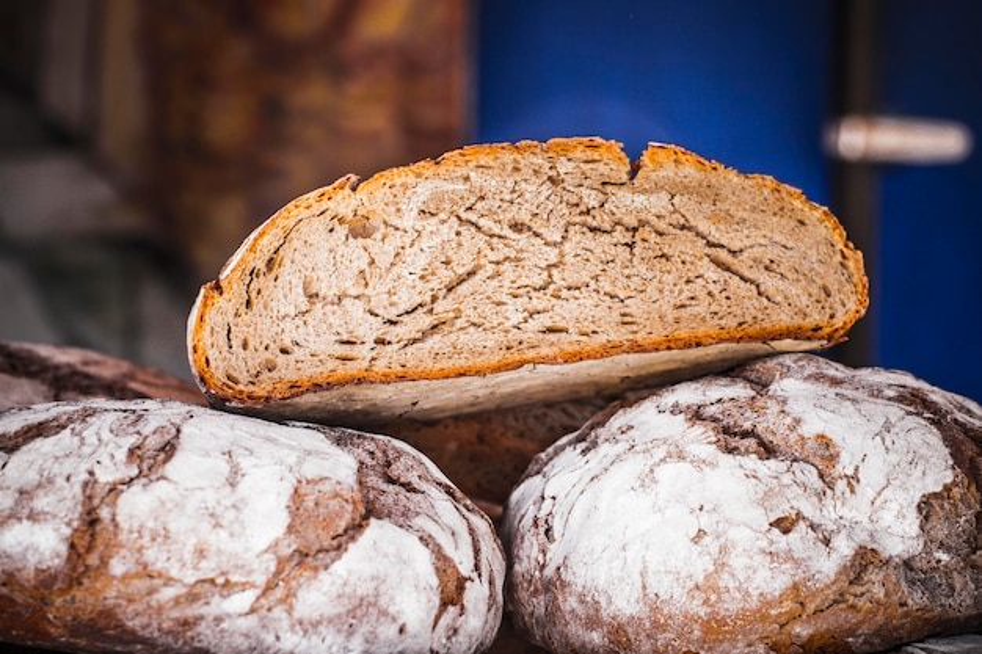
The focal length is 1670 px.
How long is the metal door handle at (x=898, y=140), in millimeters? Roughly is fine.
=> It measures roughly 111 mm.
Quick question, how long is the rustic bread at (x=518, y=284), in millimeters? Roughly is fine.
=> My estimate is 286 mm.
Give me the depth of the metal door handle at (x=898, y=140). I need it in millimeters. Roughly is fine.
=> 1258 mm from the camera.
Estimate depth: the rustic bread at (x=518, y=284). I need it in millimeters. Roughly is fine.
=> The rustic bread at (x=518, y=284) sits about 720 mm away.
